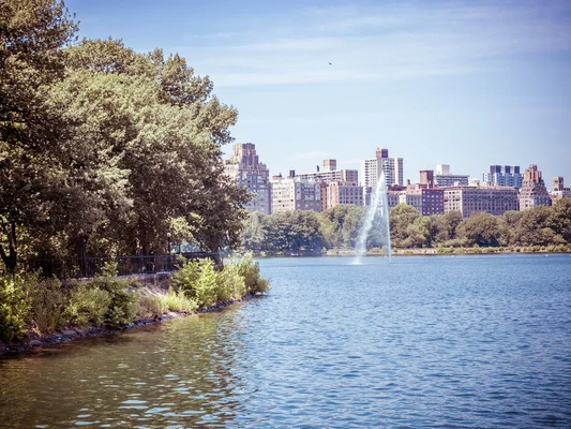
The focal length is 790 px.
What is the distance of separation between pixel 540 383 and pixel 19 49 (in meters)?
25.2

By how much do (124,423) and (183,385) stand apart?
516 cm

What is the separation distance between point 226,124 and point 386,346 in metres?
47.3

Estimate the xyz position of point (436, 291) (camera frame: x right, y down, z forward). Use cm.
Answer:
(1474, 748, 7728)

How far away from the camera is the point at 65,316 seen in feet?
123

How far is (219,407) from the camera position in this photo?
22144 mm

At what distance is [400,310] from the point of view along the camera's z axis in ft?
177

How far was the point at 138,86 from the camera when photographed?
60.8 meters

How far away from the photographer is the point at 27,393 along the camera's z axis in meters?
23.8

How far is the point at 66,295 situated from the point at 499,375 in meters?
21.6

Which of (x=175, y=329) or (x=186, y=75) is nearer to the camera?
(x=175, y=329)

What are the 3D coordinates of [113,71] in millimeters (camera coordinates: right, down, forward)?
(-14238, -11805, 65404)

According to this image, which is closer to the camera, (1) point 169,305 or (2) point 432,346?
(2) point 432,346

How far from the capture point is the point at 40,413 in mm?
21185

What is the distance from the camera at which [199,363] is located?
29.9m

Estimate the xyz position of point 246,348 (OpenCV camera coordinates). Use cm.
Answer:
(-167, 577, 3428)

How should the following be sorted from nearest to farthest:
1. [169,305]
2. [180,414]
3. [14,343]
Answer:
[180,414] < [14,343] < [169,305]

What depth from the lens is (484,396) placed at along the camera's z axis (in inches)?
924

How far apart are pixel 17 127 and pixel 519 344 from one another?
24211 millimetres

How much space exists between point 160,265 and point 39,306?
23.2m

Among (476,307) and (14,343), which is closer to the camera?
(14,343)

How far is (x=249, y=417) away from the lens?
20877 millimetres

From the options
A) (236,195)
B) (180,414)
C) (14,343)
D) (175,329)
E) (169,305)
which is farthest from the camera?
(236,195)
